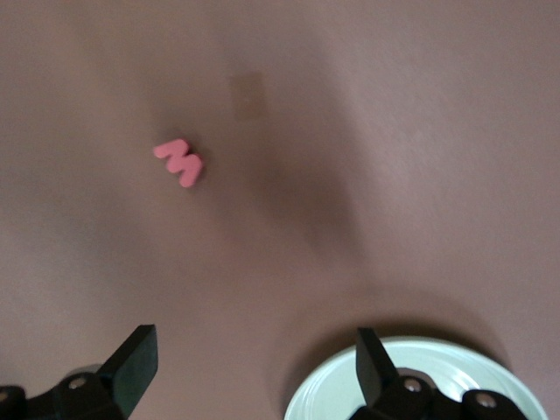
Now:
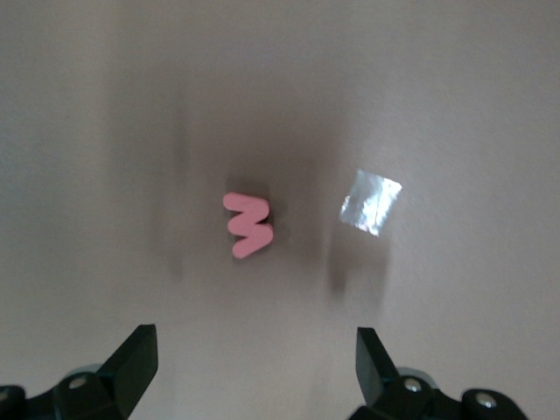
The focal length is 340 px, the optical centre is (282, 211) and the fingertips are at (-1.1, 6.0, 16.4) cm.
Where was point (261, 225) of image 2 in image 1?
[188, 156]
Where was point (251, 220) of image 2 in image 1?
[179, 156]
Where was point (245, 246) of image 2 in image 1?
[187, 177]
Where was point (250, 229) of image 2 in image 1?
[182, 163]
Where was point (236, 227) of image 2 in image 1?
[173, 167]
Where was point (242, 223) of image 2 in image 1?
[175, 161]
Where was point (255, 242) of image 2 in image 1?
[191, 171]
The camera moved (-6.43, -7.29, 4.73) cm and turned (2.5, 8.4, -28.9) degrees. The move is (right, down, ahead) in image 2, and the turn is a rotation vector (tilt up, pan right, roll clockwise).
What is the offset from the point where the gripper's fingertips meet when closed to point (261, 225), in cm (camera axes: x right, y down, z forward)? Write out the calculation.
Same point in image 1: (188, 156)
Lens distortion: small
With the camera's turn undone = (188, 156) rotated by (-2.5, -8.4, 28.9) degrees = (172, 116)
Disparity in y = 116 - 225 = -109 px
Pixels from centre = 116 - 211 = -95 px
Depth = (focal length * move down - pixels from centre * move ahead) / disparity = (340 * (-7.29) - (-95) * 4.73) / (-109) = (-2478.6 - (-449.35)) / (-109) = -2029.25 / (-109) = 18.6 cm
Right of the camera = (x - centre x) * depth / focal length = (261 - 282) * 18.6 / 340 = -1.1 cm
Down from the camera = (y - centre y) * depth / focal length = (225 - 211) * 18.6 / 340 = 0.8 cm
From the fingertips = (right, down, depth) - fingertips = (-1.1, 0.8, 18.6) - (-1.1, 6.0, 16.4) = (0.0, -5.2, 2.2) cm
Would closing now pinch that exact spot? no
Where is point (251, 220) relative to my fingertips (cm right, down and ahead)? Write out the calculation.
Same point in image 1: (179, 156)
Lens distortion: small
With the camera's turn undone = (179, 156) rotated by (-2.5, -8.4, 28.9) degrees = (163, 111)
Disparity in y = 111 - 220 = -109 px
Pixels from centre = 111 - 211 = -100 px
Depth = (focal length * move down - pixels from centre * move ahead) / disparity = (340 * (-7.29) - (-100) * 4.73) / (-109) = (-2478.6 - (-473)) / (-109) = -2005.6 / (-109) = 18.4 cm
Right of the camera = (x - centre x) * depth / focal length = (251 - 282) * 18.4 / 340 = -1.7 cm
Down from the camera = (y - centre y) * depth / focal length = (220 - 211) * 18.4 / 340 = 0.5 cm
From the fingertips = (right, down, depth) - fingertips = (-1.7, 0.5, 18.4) - (-1.1, 6.0, 16.4) = (-0.6, -5.5, 2.0) cm
Would closing now pinch that exact spot? no
